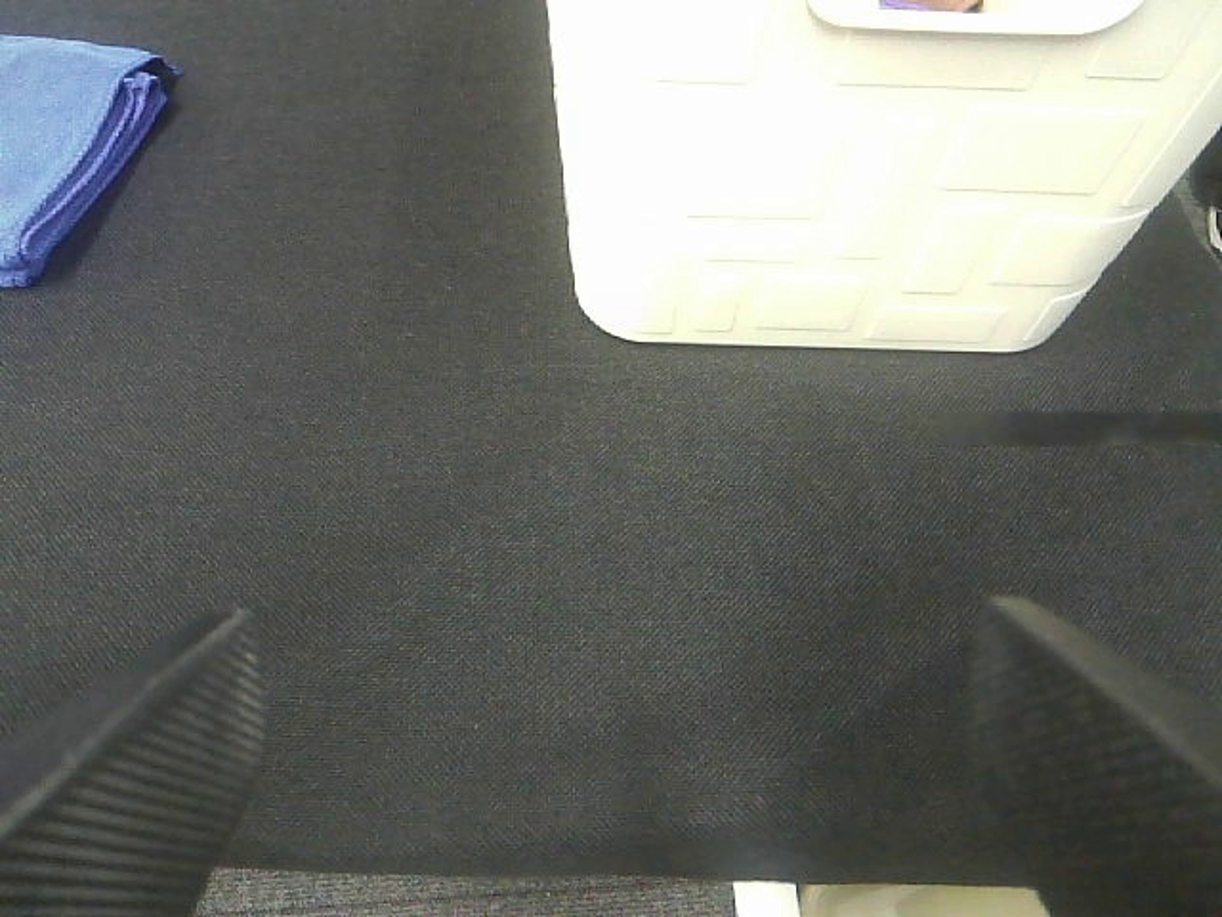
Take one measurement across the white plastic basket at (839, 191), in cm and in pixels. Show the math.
Physical size ~ 20.6 cm
Edges: (564, 176), (1182, 176)
Size in pixels = 1182 - 564 = 618 px
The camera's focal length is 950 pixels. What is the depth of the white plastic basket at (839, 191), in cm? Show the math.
Distance = focal length * physical size / size in pixels = 950 * 20.6 / 618 = 31.7 cm
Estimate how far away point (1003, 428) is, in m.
0.400
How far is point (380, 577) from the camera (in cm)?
35.7
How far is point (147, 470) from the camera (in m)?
0.381
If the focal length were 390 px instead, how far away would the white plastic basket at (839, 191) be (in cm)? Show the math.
Distance = focal length * physical size / size in pixels = 390 * 20.6 / 618 = 13.0 cm
